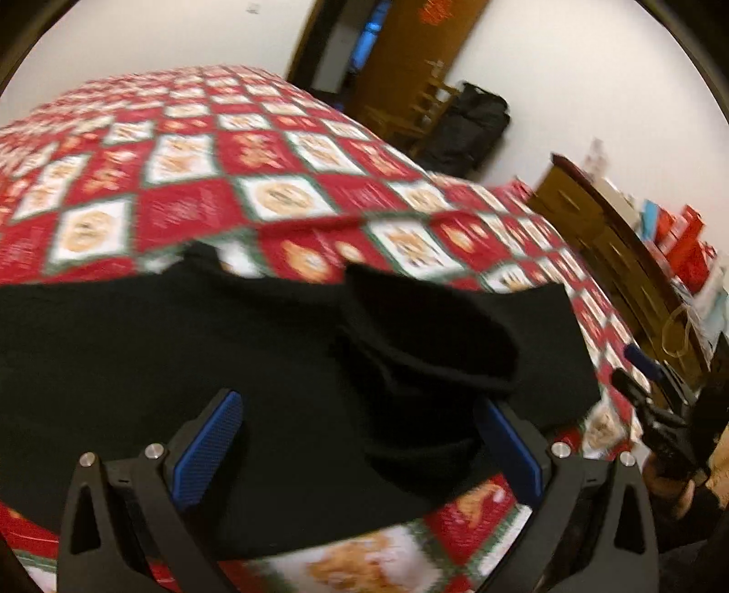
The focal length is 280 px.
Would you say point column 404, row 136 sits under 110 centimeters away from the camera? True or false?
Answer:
False.
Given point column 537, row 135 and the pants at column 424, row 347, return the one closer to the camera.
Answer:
The pants at column 424, row 347.
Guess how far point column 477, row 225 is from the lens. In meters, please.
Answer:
0.328 meters.
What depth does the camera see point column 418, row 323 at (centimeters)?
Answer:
13.1 centimeters.
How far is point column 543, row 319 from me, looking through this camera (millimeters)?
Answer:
212 millimeters.
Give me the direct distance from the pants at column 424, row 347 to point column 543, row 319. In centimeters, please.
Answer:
15.9 centimeters.
